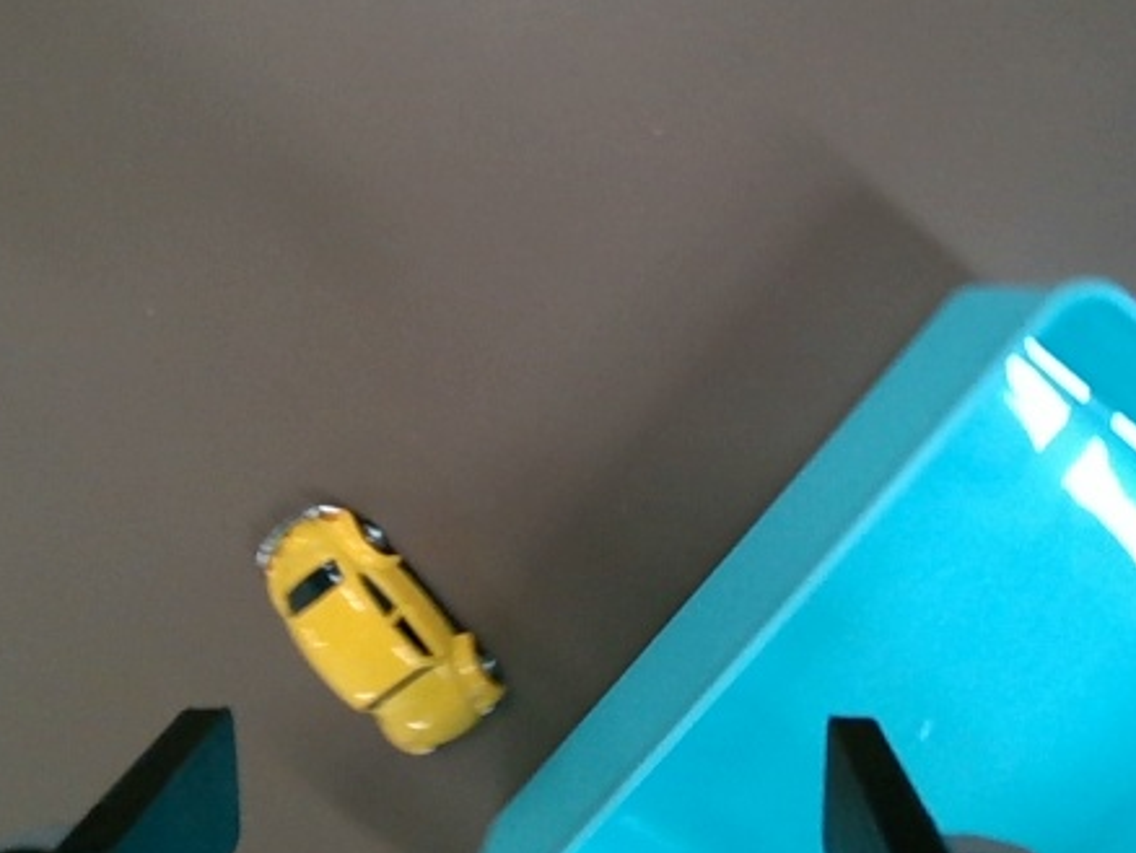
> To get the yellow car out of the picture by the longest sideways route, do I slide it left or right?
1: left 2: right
2
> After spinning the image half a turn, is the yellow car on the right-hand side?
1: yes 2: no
1
